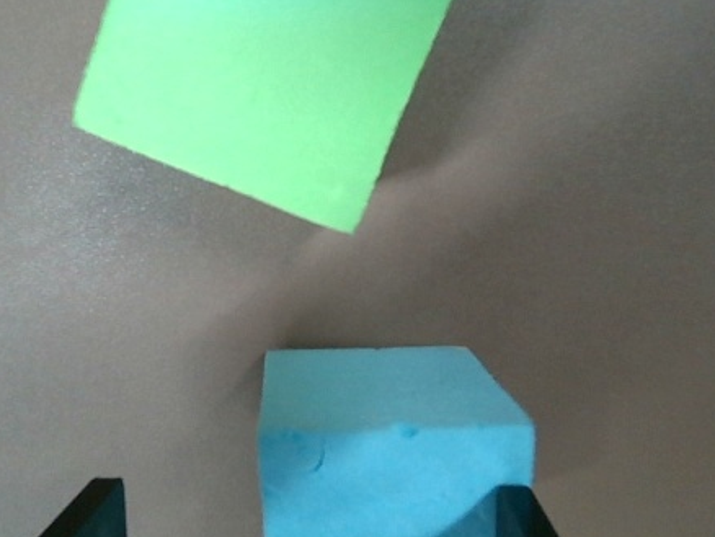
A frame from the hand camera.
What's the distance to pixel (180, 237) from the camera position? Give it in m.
around 0.187 metres
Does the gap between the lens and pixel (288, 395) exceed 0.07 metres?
yep
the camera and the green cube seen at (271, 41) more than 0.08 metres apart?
yep
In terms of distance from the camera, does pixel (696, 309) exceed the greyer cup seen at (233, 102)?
not in the image
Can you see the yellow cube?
nope
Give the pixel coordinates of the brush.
not visible
